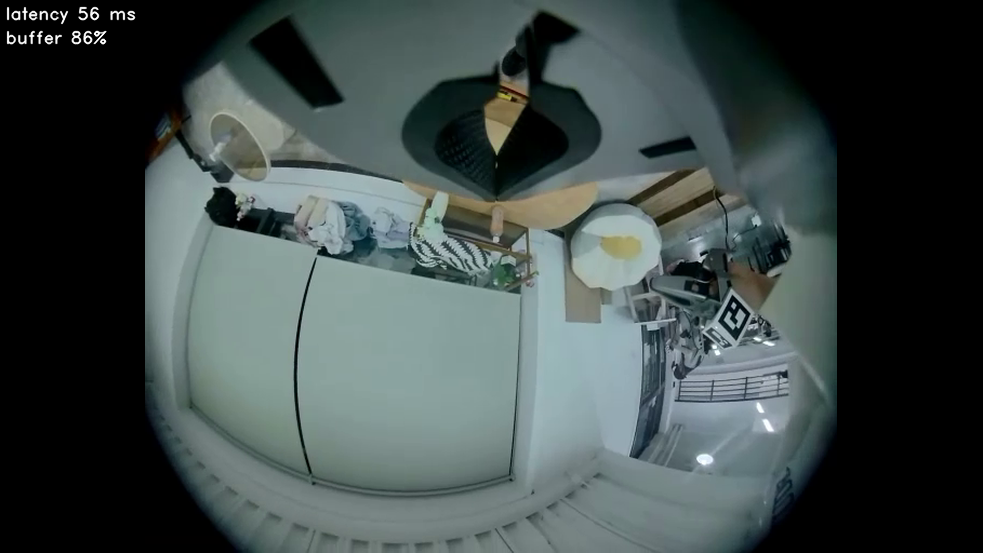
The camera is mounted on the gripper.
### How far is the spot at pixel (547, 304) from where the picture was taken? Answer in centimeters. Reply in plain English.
Relative to the camera, the spot at pixel (547, 304) sits at a depth of 138 cm.

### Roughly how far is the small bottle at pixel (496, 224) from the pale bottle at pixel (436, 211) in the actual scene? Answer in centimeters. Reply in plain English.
The direct distance between the small bottle at pixel (496, 224) and the pale bottle at pixel (436, 211) works out to 31 cm.

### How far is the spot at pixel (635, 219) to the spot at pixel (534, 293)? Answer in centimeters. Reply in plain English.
The distance separating the spot at pixel (635, 219) and the spot at pixel (534, 293) is roughly 105 cm.

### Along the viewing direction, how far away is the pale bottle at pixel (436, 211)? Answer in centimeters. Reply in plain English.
The pale bottle at pixel (436, 211) appears at a camera distance of 65 cm.

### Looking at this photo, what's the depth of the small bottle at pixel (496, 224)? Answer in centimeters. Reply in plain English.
The range from the camera to the small bottle at pixel (496, 224) is 81 cm.

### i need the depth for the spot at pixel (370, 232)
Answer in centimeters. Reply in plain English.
The camera is separated from the spot at pixel (370, 232) by 111 cm.

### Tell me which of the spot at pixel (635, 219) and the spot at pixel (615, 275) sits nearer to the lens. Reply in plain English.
From the camera's viewpoint, the closer of the spot at pixel (635, 219) and the spot at pixel (615, 275) is the spot at pixel (635, 219).

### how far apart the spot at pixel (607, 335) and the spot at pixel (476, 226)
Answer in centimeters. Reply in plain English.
The Euclidean distance from the spot at pixel (607, 335) to the spot at pixel (476, 226) measures 191 cm.

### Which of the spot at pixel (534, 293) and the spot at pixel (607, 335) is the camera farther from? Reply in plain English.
Out of the spot at pixel (534, 293) and the spot at pixel (607, 335), the one further from the camera is the spot at pixel (607, 335).

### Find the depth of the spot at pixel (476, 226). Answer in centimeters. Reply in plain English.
The camera sees the spot at pixel (476, 226) at a depth of 111 cm.

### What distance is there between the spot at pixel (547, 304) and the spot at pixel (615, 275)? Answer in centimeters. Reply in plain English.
As the crow flies, the spot at pixel (547, 304) to the spot at pixel (615, 275) is 87 cm.

